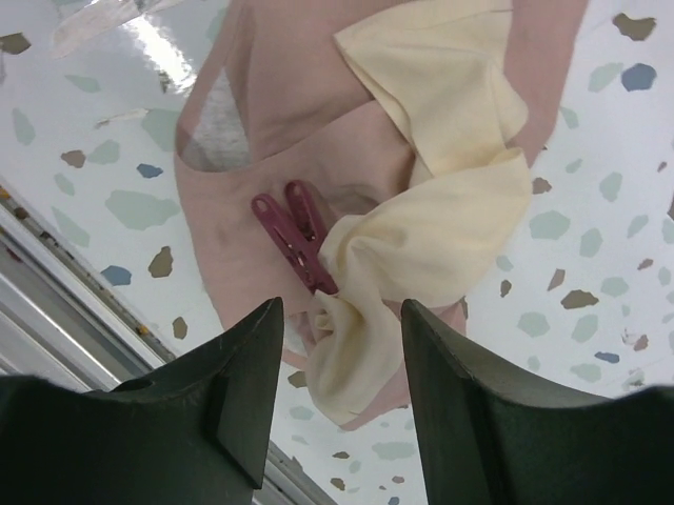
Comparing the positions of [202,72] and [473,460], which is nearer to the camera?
[473,460]

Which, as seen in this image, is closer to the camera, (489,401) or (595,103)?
(489,401)

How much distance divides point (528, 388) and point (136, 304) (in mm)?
209

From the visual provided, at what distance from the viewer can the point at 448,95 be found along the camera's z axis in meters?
0.159

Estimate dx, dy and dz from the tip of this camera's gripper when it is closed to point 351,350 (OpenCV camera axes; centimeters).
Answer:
(0.4, 2.0, 2.3)

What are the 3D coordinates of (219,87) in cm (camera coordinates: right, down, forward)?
(-5.6, -7.6, 18.3)

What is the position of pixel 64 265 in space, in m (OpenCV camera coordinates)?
(-0.147, 0.004, 0.215)

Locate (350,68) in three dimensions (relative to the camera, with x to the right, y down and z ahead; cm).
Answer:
(0.2, -8.1, 17.7)

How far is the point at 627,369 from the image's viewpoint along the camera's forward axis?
0.248 metres

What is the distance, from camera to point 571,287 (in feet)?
0.745

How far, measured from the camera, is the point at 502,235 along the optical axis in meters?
0.175

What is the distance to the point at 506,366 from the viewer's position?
0.087 m

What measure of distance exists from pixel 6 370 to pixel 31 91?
0.156m

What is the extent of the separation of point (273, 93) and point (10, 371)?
0.217 m

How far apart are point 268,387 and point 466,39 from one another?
0.540ft

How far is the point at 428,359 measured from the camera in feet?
0.337

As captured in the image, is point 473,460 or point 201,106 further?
point 201,106

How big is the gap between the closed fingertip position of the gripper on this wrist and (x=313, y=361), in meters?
0.051

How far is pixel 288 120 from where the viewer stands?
0.181 m

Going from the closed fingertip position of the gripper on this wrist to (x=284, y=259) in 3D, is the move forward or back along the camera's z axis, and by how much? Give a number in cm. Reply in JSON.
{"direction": "forward", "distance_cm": 4.8}

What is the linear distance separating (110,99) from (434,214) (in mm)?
154

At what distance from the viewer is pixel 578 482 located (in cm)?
4.3

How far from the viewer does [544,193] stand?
0.678 feet

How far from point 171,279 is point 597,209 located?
0.225 meters

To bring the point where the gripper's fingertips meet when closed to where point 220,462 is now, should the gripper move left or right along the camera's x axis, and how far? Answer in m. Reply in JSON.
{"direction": "left", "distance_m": 0.022}
